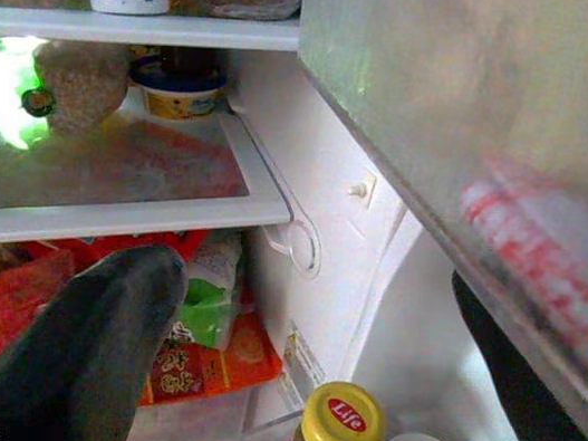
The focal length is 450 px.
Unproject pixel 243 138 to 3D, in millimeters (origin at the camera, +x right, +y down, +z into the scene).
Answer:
(-56, -91, 505)

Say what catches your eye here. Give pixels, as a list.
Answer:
- clear door bin [456, 108]
- yellow-capped bottle [344, 422]

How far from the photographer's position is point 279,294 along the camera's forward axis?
0.483m

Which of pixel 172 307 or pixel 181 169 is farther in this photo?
pixel 181 169

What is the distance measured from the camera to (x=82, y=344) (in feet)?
0.199

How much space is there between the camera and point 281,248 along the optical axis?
44.9 centimetres

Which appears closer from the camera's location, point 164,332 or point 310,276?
point 164,332

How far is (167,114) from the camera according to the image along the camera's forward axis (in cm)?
55.5

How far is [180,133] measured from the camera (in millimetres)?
513

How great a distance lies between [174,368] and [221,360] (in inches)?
2.08

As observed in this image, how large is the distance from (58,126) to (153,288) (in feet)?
1.534

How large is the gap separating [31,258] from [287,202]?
0.267 metres

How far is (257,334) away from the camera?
54.0 centimetres

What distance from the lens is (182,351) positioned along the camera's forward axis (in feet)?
1.667

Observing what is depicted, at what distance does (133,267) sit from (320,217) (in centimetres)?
28.0

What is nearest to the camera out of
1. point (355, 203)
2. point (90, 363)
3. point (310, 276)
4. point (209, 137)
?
point (90, 363)

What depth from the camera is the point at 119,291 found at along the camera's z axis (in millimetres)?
71

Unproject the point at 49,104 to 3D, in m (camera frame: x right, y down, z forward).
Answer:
(-0.262, -0.124, 0.475)
